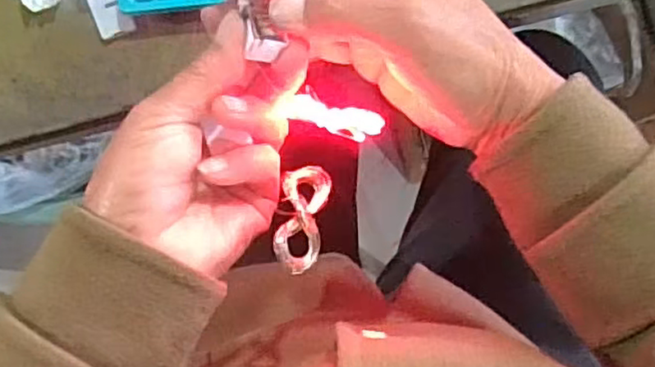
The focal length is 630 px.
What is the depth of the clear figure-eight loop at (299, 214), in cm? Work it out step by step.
Edge pixels: (309, 165), (293, 274)
Real size ≈ 5.2 cm
Size in pixels = √((309 - 293)² + (274 - 165)²) = 110 px
Distance from the camera = focal length × real size / size in pixels = 630 × 5.2 / 110 = 29.8 cm
